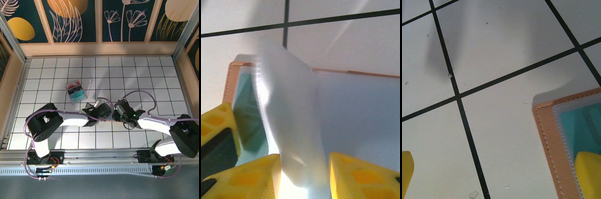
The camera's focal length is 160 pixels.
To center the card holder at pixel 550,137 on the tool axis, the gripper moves 36 millimetres to the right and 5 millimetres up.
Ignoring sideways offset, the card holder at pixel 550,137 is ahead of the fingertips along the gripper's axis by 15 millimetres.
